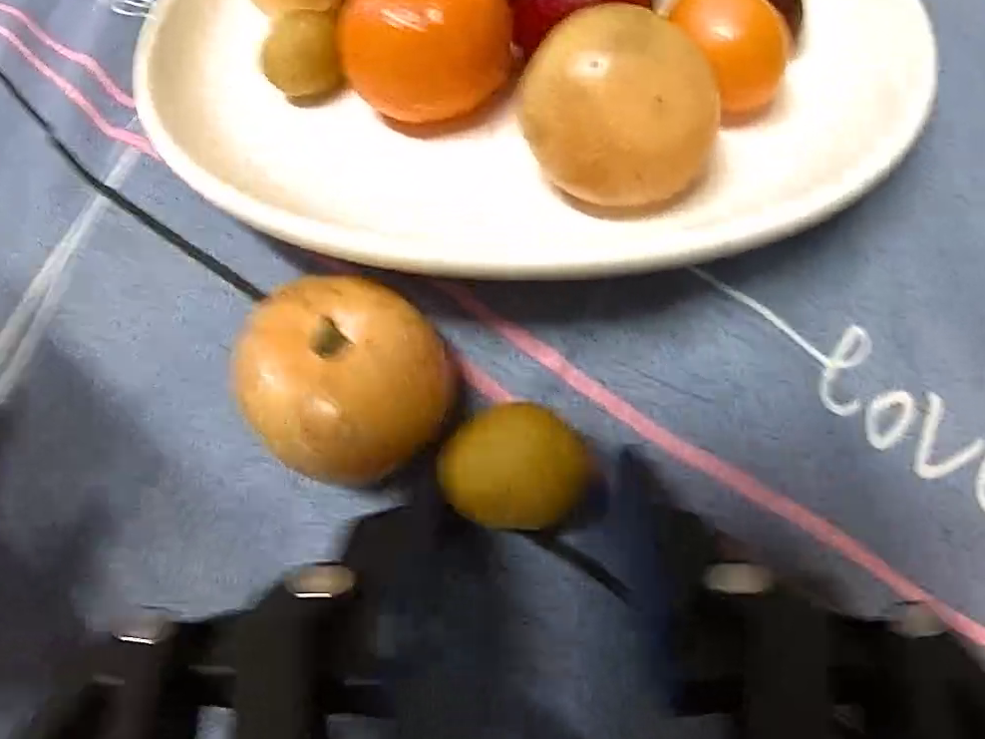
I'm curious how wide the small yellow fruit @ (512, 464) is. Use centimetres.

2.7 cm.

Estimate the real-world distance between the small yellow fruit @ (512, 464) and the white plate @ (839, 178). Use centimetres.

8.8 cm.

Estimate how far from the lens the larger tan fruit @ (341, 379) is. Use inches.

4.4 in.

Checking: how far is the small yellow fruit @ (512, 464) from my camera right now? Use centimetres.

10.8 cm.

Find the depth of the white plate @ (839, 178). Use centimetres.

11.5 cm.

